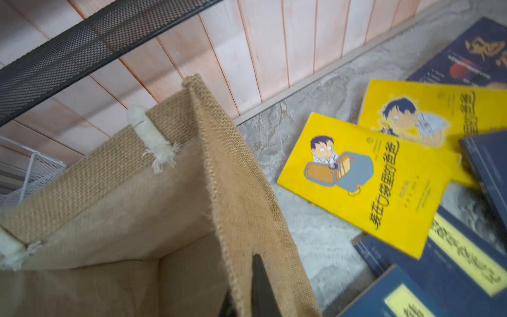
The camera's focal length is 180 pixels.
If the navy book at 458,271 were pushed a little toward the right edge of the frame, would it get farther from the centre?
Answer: Yes.
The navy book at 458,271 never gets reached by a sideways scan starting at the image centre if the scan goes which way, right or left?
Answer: Left.
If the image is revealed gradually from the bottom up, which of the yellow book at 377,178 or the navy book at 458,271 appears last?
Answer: The yellow book.
